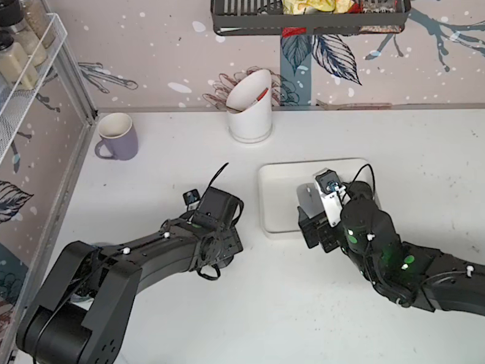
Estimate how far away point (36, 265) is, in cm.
99.1
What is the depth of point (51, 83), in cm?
109.7
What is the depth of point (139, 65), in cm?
117.5
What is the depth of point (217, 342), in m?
0.834
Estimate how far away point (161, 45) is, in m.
1.124
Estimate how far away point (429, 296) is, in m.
0.596
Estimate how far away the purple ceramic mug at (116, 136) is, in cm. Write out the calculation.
Opposite edges: (116, 112), (116, 159)
Actual span ~ 11.5 cm
Span in the image = 159 - 112 = 47 px
Focal length ~ 450 px
Depth = focal length * actual span / span in the image = 450 * 11.5 / 47 = 110.1 cm
